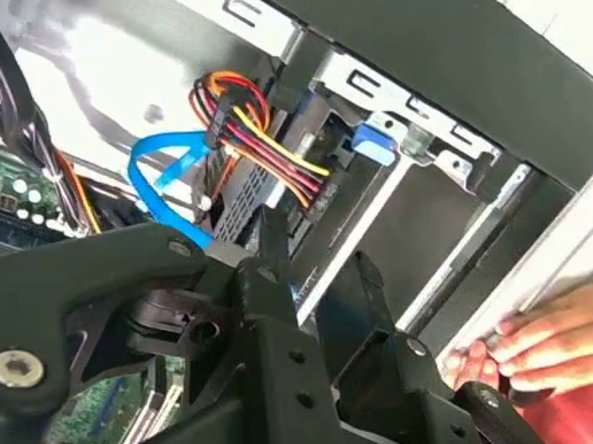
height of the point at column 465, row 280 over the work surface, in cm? about 17.6 cm
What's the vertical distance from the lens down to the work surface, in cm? about 35.0 cm
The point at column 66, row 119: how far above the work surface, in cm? about 0.0 cm
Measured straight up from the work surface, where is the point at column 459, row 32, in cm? about 17.6 cm
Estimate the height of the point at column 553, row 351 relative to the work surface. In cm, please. about 5.5 cm
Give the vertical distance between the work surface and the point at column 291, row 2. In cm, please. about 17.5 cm
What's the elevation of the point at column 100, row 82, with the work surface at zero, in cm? about 0.0 cm
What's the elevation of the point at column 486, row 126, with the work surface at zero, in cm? about 17.6 cm
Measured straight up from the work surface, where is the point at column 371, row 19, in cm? about 17.5 cm
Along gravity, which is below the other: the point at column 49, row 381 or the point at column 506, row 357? the point at column 506, row 357
